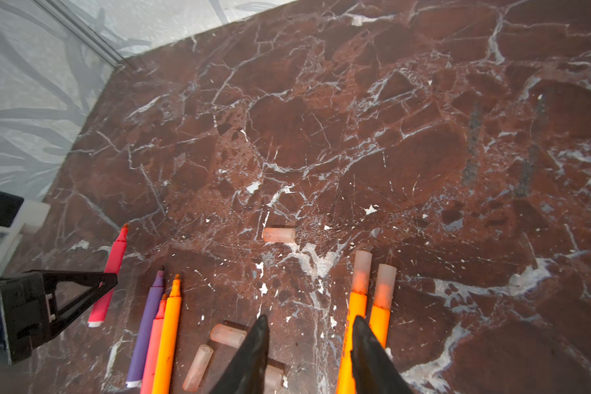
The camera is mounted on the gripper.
Robot self-check: advance 22 centimeters in gripper direction; still short of the pale pink cap at (362, 256)? Write 1 for yes and 0 for no. 0
Compute the lateral displacement of the purple pen at (136, 368) from the center of the fingertips. In cm, please. Left: 19.1 centimeters
Does the orange pen at (358, 301) lie closer than 30 centimeters to the tips of the claw? Write 1 for yes and 0 for no. 1
side-to-side offset of the pale pink cap at (362, 256) from fingertips
In cm, please. Right: 5.6 centimeters
From the gripper's perspective, how far above or below its aim is the purple pen at (136, 368)? In cm, please. Down: 18.6 centimeters
What is the remaining forward travel for the fingers to reach the purple pen at (136, 368)? In cm, please. ~8.3 centimeters
